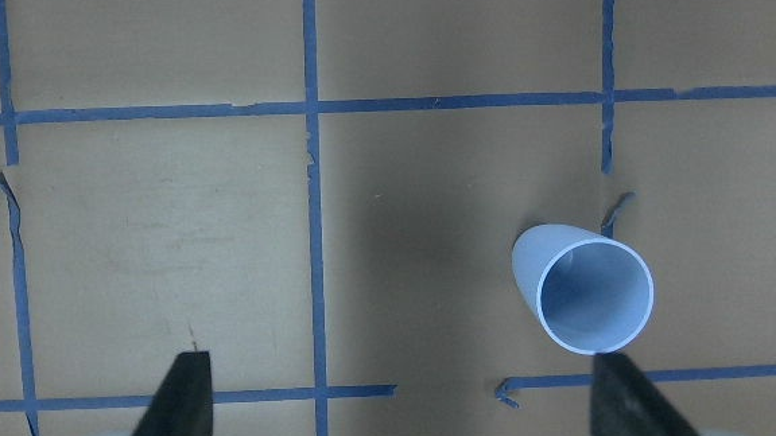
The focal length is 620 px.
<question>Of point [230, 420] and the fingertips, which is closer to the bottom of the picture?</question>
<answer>point [230, 420]</answer>
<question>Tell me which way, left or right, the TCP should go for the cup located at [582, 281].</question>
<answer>right</answer>
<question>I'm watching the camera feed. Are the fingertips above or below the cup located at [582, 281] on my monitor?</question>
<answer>below</answer>
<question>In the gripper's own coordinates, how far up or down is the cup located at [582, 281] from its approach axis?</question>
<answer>8.9 cm down</answer>
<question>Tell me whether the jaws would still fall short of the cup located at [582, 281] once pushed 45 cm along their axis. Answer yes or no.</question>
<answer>no</answer>
